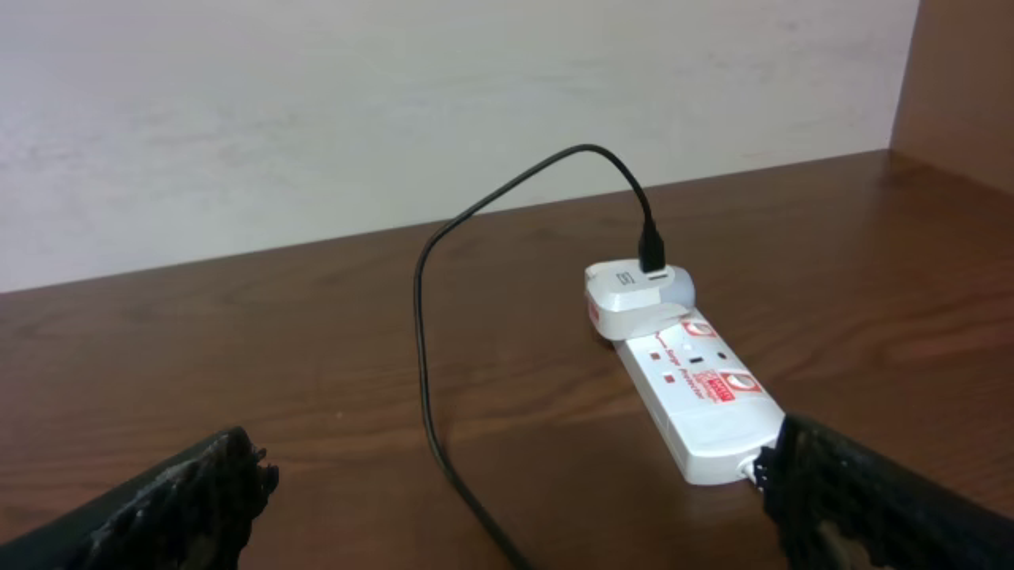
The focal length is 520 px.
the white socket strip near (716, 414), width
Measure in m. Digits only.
0.063
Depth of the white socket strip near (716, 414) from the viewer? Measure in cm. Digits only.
28.0
